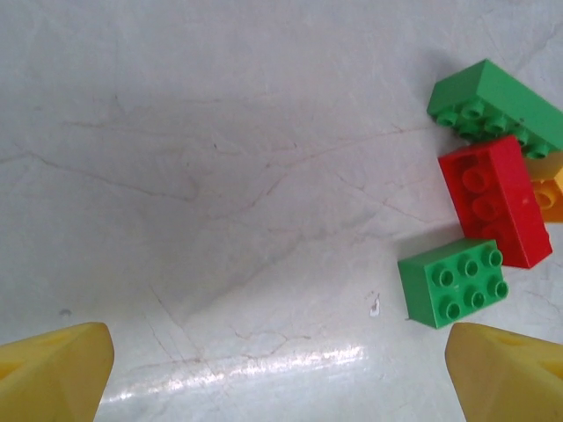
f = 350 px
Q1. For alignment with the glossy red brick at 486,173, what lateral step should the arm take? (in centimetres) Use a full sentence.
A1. The side offset from the fingertips to the glossy red brick at 486,173 works out to 10 cm to the right.

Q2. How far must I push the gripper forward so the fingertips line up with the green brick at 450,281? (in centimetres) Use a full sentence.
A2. The approach-axis offset between the TCP and the green brick at 450,281 is 6 cm.

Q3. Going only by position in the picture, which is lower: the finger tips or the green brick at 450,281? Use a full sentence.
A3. The finger tips are lower in the picture.

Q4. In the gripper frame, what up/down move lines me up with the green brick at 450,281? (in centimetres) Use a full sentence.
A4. The up/down offset of the green brick at 450,281 from the tool axis, in the tool frame, is 3 cm down.

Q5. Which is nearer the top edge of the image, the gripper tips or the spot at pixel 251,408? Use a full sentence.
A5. The gripper tips are nearer the top of the image than the spot at pixel 251,408.

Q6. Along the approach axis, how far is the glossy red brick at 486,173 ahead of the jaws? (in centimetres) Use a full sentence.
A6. The gripper's remaining advance to be level with the glossy red brick at 486,173 is 9 cm.

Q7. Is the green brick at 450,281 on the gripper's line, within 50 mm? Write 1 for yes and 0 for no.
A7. 0

